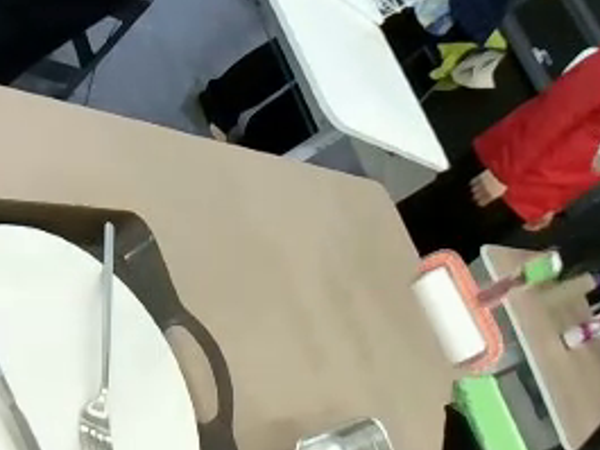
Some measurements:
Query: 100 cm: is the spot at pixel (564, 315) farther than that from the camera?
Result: Yes
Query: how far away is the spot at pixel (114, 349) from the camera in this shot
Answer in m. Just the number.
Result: 0.588
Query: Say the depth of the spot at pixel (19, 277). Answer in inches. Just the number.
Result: 21.3
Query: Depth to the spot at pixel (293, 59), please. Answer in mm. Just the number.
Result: 1361
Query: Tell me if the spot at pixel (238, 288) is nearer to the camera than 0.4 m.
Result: No
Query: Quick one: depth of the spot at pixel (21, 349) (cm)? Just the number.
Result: 51.6
